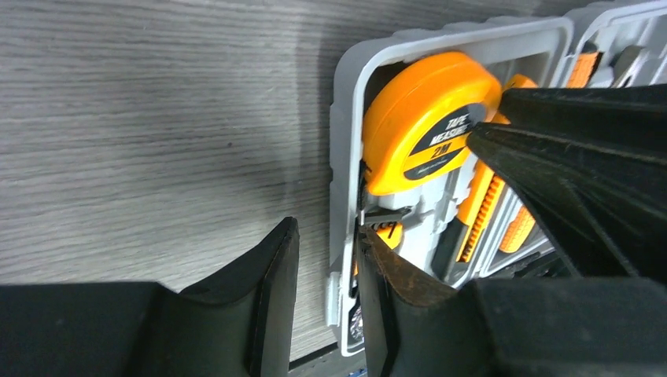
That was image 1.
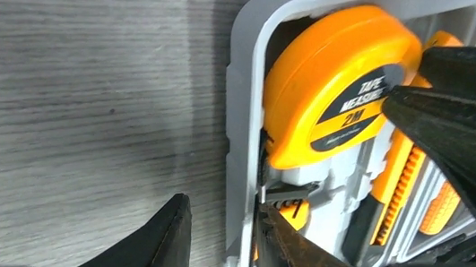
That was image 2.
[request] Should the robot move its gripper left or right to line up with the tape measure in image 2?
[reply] Right.
